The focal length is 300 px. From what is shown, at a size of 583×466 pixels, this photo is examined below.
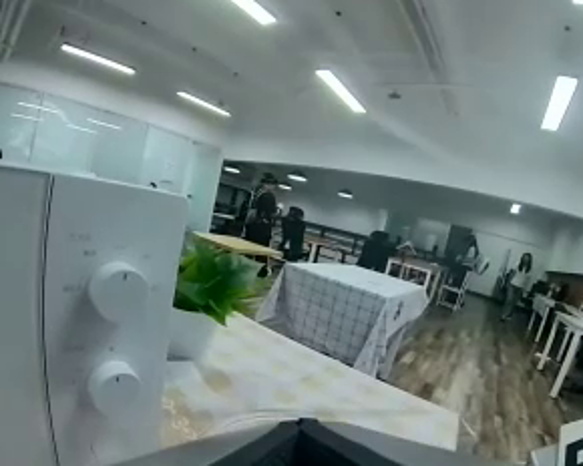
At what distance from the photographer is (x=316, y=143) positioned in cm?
550.7

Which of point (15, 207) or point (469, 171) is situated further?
point (469, 171)

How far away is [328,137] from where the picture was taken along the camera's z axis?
541.1 cm

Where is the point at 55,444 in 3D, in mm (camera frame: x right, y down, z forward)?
(-182, 155, 162)

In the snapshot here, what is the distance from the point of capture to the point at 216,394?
37.1 cm

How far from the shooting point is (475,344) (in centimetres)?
339.1

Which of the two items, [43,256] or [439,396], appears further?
[439,396]

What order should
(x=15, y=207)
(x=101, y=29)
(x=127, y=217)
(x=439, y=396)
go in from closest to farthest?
(x=15, y=207), (x=127, y=217), (x=439, y=396), (x=101, y=29)

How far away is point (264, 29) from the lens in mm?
3951

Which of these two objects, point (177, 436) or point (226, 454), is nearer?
point (226, 454)

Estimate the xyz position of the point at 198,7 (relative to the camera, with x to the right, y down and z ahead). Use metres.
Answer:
(-1.245, -3.103, 3.627)

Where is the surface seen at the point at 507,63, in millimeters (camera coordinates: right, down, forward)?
(2459, -2038, 2908)

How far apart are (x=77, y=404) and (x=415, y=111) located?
18.091ft

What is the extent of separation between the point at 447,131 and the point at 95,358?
535.8cm

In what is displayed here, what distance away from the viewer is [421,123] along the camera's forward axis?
15.461 ft

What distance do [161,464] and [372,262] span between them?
405.2 cm

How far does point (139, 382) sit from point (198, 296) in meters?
0.204

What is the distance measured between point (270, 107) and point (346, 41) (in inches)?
97.69

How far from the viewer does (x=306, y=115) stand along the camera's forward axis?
18.573ft

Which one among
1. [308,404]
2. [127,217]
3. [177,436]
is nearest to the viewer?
[127,217]

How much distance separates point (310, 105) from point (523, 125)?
11.935 ft

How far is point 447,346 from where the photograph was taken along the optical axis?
3.135m

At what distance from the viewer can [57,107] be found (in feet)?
13.625
